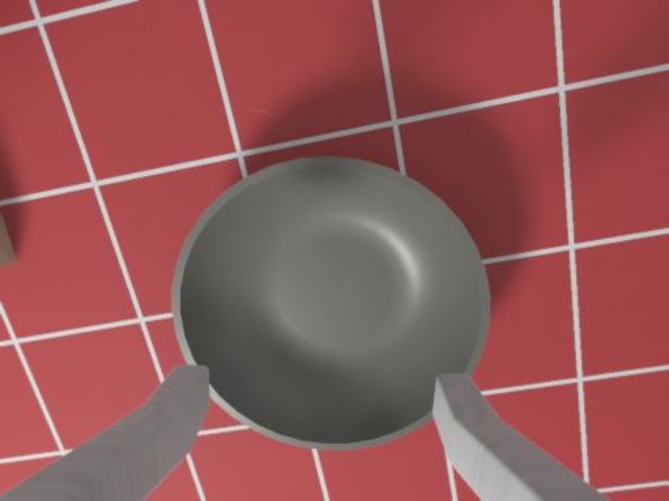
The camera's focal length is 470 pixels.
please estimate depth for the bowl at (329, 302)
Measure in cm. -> about 18.6 cm
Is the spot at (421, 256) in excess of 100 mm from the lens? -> yes
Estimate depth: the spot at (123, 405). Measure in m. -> about 0.210 m
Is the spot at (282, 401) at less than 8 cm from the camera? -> no
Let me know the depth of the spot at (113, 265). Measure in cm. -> about 19.1 cm
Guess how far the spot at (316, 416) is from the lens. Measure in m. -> about 0.186 m
